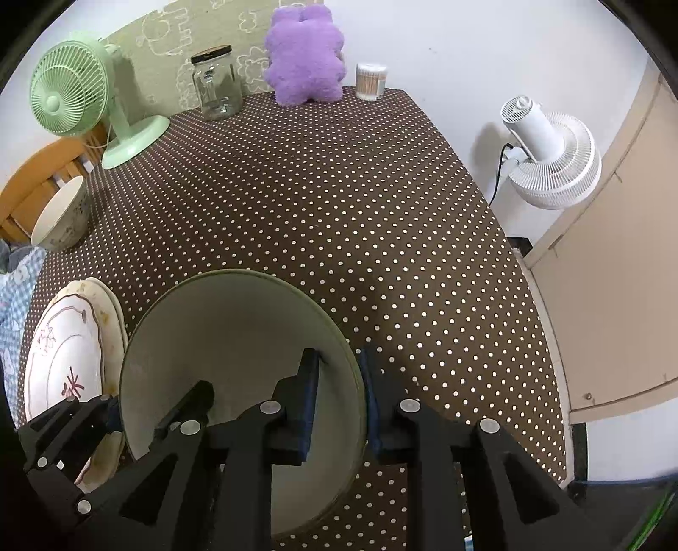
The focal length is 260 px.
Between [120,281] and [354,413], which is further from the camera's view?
[120,281]

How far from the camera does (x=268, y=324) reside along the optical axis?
0.432 ft

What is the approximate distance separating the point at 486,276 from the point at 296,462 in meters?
0.235

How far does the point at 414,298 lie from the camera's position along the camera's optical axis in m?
0.213

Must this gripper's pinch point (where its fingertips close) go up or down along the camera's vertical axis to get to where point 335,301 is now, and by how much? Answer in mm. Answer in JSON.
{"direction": "up", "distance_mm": 27}

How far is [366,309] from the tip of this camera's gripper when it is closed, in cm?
8.5

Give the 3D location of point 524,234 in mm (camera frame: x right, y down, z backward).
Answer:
(937, -281, -1040)

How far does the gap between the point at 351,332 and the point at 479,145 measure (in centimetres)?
73.3

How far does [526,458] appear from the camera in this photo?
0.048m

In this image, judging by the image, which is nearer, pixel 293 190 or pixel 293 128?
pixel 293 190

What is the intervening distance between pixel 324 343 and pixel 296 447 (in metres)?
0.050

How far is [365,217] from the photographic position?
25.2 cm

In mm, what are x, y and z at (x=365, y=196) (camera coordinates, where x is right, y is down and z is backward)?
(30, -100, -266)

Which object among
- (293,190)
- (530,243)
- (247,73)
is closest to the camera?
(293,190)

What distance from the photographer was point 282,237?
0.783ft

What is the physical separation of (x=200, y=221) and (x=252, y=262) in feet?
0.301

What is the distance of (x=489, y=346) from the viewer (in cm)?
19.5

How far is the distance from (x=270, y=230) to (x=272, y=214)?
0.022m

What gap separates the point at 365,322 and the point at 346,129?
29.4cm

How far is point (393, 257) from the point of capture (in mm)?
231

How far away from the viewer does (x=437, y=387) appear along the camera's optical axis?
0.592 feet

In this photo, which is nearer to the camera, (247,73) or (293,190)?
(293,190)

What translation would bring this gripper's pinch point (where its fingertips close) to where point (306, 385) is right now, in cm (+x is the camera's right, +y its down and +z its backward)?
(-1.2, -0.2, 3.9)

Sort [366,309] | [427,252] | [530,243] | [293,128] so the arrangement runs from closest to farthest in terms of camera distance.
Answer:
[366,309]
[427,252]
[293,128]
[530,243]

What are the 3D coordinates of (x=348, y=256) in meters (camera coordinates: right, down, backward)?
(0.010, -0.030, -0.230)

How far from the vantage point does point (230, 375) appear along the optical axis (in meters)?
0.144

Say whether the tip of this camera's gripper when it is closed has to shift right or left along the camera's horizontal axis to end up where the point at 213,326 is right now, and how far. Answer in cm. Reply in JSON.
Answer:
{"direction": "left", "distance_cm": 7.1}
